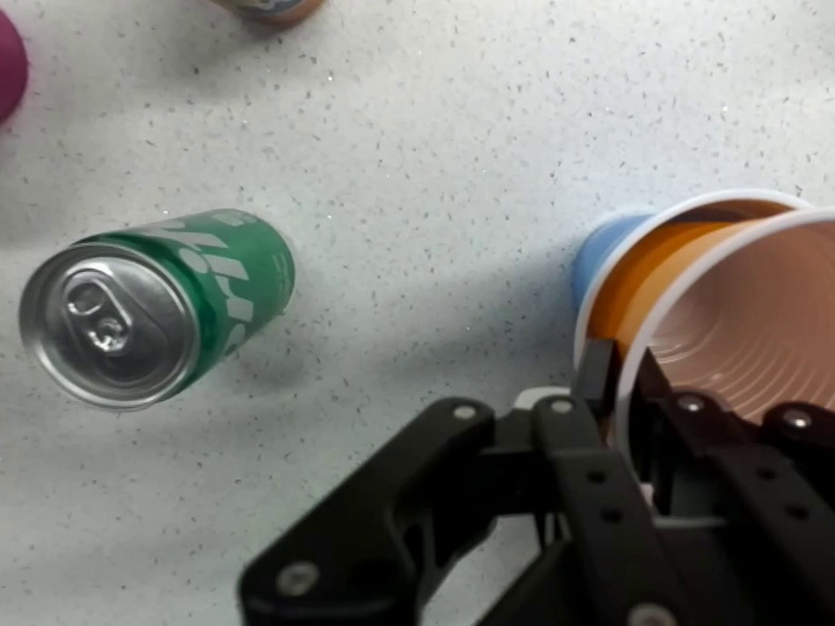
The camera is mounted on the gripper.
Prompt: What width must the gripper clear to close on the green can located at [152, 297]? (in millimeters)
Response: 51 millimeters

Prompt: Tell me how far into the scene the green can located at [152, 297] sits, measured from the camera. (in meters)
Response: It's 0.196 meters away.

